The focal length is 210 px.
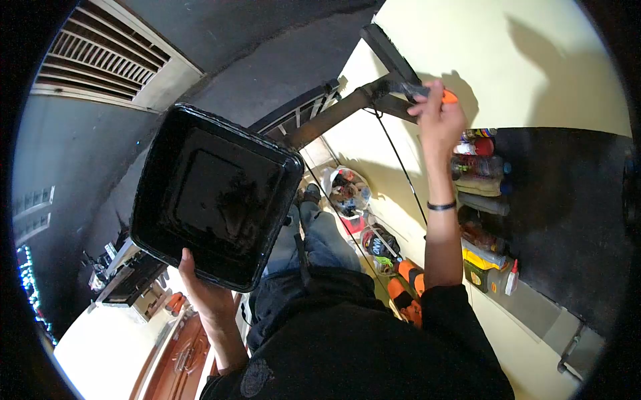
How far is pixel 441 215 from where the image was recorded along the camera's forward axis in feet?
0.989

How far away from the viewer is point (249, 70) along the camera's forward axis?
176.6 cm

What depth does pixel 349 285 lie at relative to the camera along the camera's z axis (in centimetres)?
44.9

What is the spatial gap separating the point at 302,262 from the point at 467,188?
58.7 centimetres

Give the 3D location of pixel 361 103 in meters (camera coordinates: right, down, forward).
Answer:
(0.073, -0.200, 0.403)

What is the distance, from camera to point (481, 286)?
0.638 m

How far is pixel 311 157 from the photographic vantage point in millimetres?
2195

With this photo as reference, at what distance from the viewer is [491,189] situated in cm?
49.2

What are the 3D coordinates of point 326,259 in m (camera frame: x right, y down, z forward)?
(0.000, 0.174, 0.557)

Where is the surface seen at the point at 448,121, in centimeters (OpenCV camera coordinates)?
(18.0, -11.2, 25.0)

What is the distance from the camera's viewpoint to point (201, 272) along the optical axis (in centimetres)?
21.9

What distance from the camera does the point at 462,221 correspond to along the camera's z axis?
65.5 centimetres

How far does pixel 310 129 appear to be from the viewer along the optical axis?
1.247 ft

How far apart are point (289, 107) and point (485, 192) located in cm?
78.6
